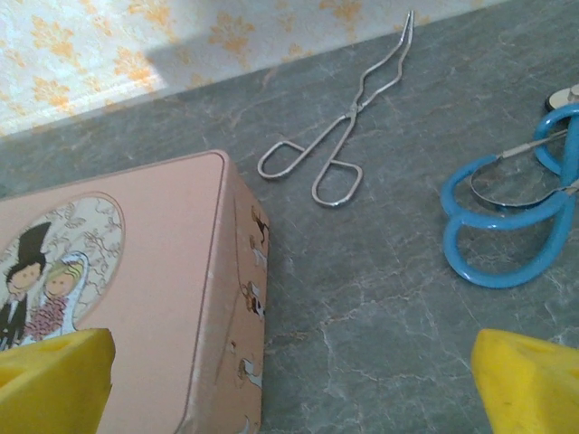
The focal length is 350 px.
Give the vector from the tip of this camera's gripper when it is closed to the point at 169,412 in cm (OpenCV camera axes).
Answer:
(-5.7, 5.7, 6.8)

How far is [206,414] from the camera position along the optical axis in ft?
0.56

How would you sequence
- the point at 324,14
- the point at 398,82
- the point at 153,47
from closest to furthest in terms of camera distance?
the point at 398,82
the point at 324,14
the point at 153,47

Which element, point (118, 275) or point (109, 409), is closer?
point (109, 409)

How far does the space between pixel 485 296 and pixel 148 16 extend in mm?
455

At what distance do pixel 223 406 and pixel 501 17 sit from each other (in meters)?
0.43

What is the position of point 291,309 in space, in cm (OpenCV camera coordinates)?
(-0.1, 7.0, 25.9)

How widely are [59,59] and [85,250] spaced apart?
365 mm

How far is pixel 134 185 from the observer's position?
25.4cm

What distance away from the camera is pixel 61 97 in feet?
1.68

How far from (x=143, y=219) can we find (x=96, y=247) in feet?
0.12

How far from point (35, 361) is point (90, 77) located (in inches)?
20.40

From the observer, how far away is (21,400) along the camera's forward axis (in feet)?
0.21

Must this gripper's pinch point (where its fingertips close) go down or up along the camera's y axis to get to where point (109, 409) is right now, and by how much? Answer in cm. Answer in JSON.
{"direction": "down", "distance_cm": 6.0}

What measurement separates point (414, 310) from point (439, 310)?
15mm

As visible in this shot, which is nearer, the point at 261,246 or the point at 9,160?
the point at 261,246

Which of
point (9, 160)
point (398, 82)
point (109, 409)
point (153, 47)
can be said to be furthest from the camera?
point (9, 160)

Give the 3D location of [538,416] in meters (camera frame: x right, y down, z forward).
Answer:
(0.049, 0.041, 0.070)

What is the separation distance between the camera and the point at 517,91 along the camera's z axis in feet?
0.99

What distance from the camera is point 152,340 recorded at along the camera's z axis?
18.2 cm

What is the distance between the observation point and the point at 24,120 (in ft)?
1.79

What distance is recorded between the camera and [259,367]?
0.776 feet

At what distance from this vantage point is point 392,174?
29.6cm

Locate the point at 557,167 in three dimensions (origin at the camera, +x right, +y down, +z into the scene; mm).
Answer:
(186, -33, 247)

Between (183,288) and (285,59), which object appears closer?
(183,288)

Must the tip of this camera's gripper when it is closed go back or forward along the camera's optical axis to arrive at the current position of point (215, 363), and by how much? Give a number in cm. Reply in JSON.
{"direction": "forward", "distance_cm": 9.1}

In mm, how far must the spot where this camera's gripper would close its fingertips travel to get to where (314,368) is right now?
155
